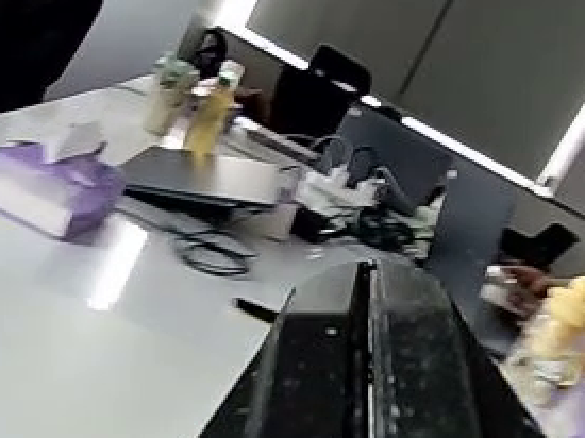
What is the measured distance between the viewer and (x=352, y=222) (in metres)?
1.253

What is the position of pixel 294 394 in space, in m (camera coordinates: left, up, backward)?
(0.000, -0.018, -0.064)

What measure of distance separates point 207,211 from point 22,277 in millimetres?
414

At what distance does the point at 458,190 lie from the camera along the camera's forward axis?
3.600 feet

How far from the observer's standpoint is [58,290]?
1.883 ft

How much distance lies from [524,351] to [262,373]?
86.4cm

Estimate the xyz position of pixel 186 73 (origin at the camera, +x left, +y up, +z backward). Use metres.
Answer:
(0.196, 0.273, -1.243)

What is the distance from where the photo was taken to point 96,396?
0.454 meters

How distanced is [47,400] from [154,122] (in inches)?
35.10

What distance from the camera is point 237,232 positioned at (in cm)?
93.8

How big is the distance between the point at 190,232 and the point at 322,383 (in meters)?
0.790

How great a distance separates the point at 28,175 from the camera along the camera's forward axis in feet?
2.154

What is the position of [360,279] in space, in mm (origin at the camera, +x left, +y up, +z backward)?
(-9, -8, -86)

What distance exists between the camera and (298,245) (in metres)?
1.031

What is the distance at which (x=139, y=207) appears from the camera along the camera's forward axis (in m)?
0.863

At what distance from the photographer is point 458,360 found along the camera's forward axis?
0.066 meters
